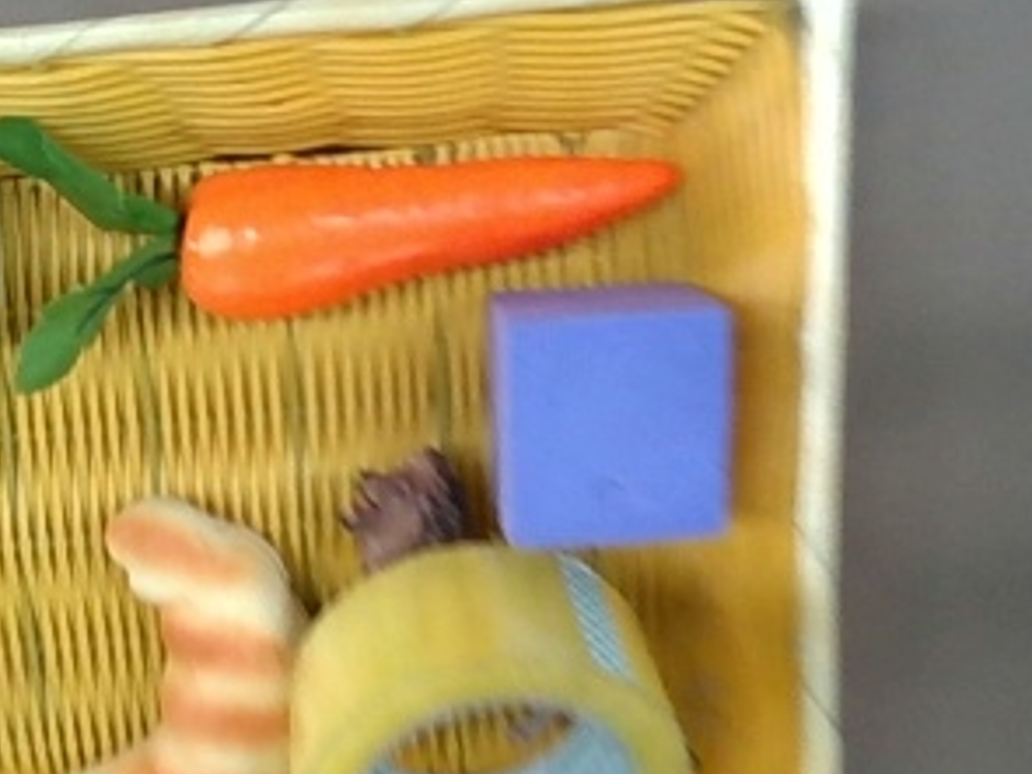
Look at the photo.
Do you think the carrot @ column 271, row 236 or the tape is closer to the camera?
the carrot
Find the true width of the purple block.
6.3 cm
